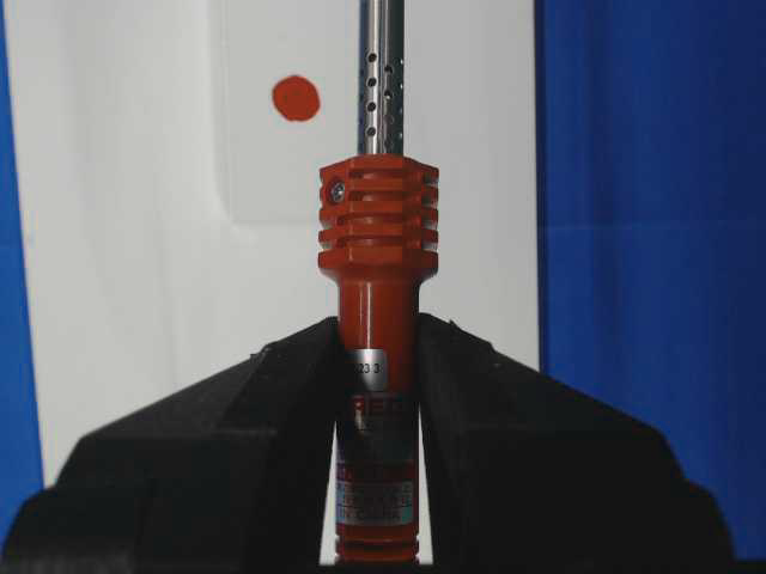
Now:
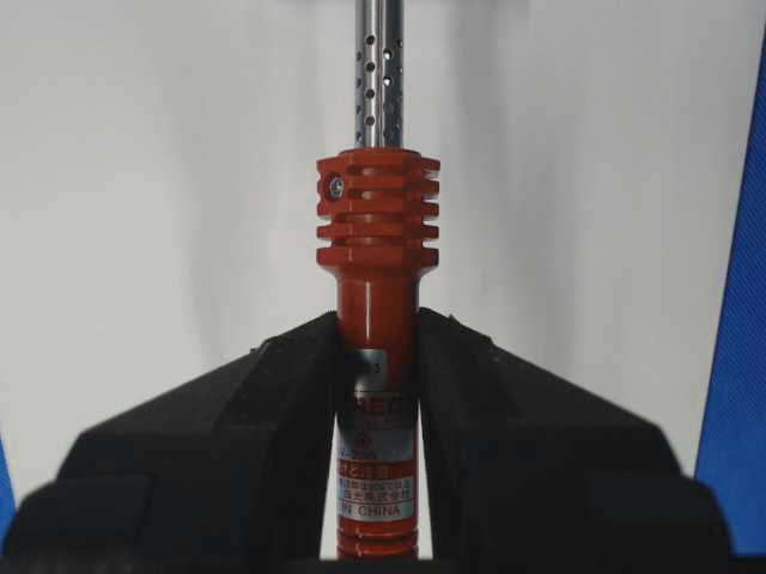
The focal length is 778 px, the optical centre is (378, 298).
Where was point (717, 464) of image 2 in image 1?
hidden
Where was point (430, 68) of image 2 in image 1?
hidden
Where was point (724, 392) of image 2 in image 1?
hidden
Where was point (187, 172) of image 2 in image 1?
[183, 313]
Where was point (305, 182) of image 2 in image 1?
[260, 317]
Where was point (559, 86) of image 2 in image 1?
hidden
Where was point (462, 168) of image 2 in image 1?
hidden
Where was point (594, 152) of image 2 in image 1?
[447, 293]
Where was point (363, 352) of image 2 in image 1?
moved
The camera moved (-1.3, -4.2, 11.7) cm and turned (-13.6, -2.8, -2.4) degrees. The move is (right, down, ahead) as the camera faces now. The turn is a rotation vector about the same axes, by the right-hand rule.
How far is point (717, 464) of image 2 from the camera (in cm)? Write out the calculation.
In image 1: hidden, so can't triangulate
Depth ~ 29.1 cm
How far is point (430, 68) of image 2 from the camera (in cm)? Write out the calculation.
In image 1: hidden, so can't triangulate
Depth ~ 22.0 cm
